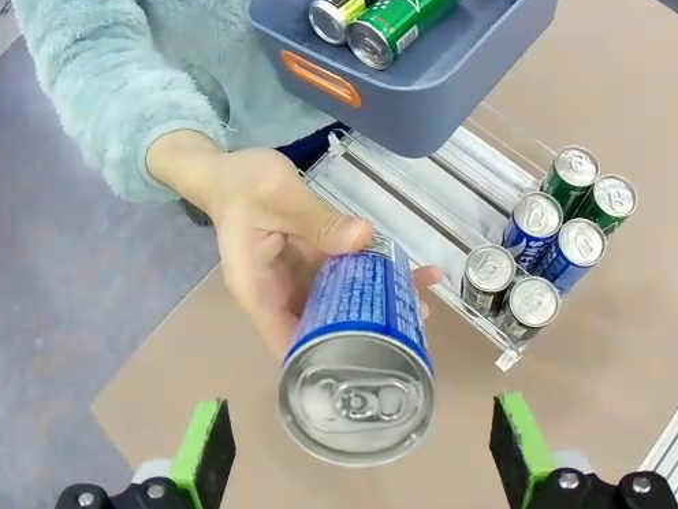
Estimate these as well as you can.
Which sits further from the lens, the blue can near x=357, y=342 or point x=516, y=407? the blue can near x=357, y=342
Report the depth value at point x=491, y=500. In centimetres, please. 51.5 centimetres
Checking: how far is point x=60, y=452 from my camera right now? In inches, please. 58.8 inches
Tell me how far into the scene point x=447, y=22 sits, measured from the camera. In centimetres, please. 43.9 centimetres
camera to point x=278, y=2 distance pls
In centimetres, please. 40.4 centimetres
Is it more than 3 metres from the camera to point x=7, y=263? no
